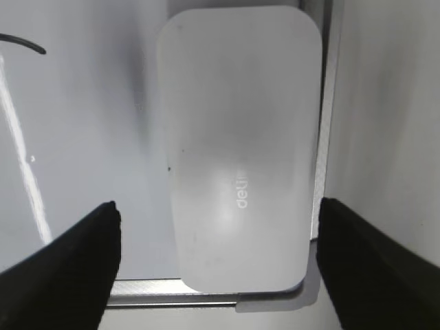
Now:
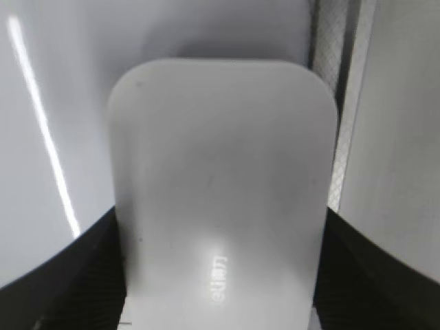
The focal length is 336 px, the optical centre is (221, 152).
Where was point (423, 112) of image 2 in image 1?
[393, 63]
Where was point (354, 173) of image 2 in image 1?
[340, 122]
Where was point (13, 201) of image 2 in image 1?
[37, 162]
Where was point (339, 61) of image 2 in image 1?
[323, 14]
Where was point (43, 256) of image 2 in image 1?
[62, 219]
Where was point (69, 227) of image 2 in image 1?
[88, 185]
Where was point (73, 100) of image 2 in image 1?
[99, 58]
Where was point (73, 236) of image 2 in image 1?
[92, 195]
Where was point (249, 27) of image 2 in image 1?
out of view
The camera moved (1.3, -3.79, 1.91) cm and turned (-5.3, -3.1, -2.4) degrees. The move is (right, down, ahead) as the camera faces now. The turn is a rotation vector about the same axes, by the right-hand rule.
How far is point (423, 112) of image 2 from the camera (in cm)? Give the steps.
Match in image 1: (393, 63)
Lens distortion: small
Without the rotation = (393, 63) rotated by (5.3, 3.1, 2.4) degrees = (427, 34)
Disparity in y = 34 - 112 = -78 px
Pixels from centre = 34 - 152 = -118 px
Depth = (focal length * move down - pixels from centre * move ahead) / disparity = (336 * (-3.79) - (-118) * 1.91) / (-78) = (-1273.44 - (-225.38)) / (-78) = -1048.06 / (-78) = 13.4 cm
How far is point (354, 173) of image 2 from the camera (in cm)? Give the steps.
Match in image 1: (340, 122)
Lens distortion: small
Without the rotation = (340, 122) rotated by (5.3, 3.1, 2.4) degrees = (364, 95)
Disparity in y = 95 - 173 = -78 px
Pixels from centre = 95 - 152 = -57 px
Depth = (focal length * move down - pixels from centre * move ahead) / disparity = (336 * (-3.79) - (-57) * 1.91) / (-78) = (-1273.44 - (-108.87)) / (-78) = -1164.57 / (-78) = 14.9 cm
